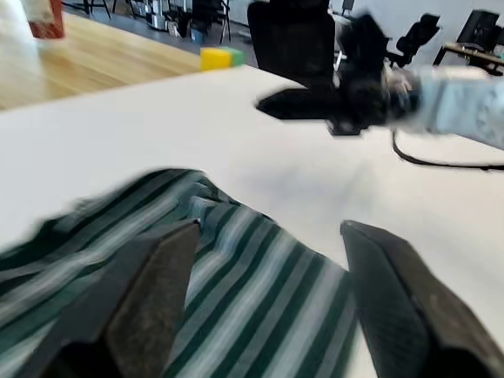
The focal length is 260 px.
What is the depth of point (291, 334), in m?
0.17
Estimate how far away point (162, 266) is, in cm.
7.1
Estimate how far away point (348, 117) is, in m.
0.27
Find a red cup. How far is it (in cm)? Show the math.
Location: (41, 3)
Opposite edges: (23, 7), (62, 4)
Size in the image = √((62 − 23)² + (7 − 4)²) = 39 px
Physical size ≈ 7.1 cm
Depth = focal length × physical size / size in the image = 260 × 7.1 / 39 = 47.3 cm
